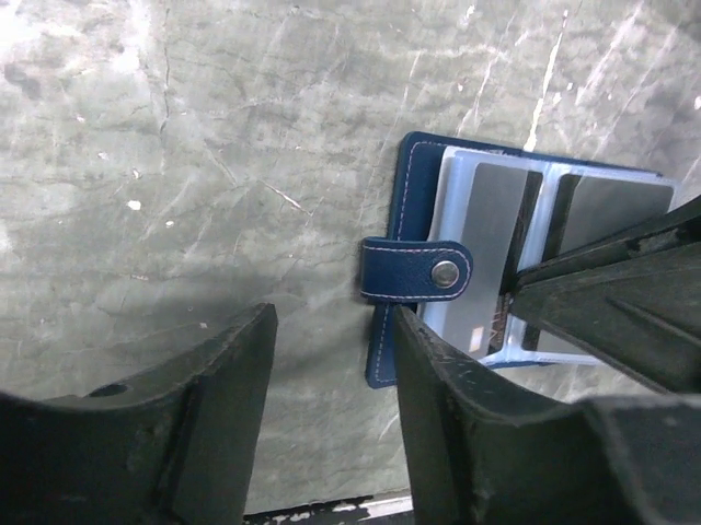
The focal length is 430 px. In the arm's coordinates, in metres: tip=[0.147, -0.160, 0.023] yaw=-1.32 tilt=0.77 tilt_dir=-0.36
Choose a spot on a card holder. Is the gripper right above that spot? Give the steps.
Card holder: pixel (416, 197)
Where the gripper would land: (332, 304)
Gap right in the picture ~ 0.032 m
Gap up in the picture ~ 0.039 m
Picture right, in the arm's axes = (cos(yaw), sin(yaw)) = (cos(-1.32), sin(-1.32)) = (0.248, -0.969)
Picture up, in the arm's axes = (-sin(yaw), cos(yaw)) = (0.969, 0.248)
Move = gap right * picture right + gap up * picture up = 0.032 * (0.248, -0.969) + 0.039 * (0.969, 0.248) = (0.046, -0.021) m
Goal = tip + move = (0.147, -0.160) + (0.046, -0.021) = (0.193, -0.181) m
Length of the move = sqrt(0.046**2 + (-0.021)**2) = 0.051 m
Lined up (within 0.02 m)? 0.051 >= 0.02, so no
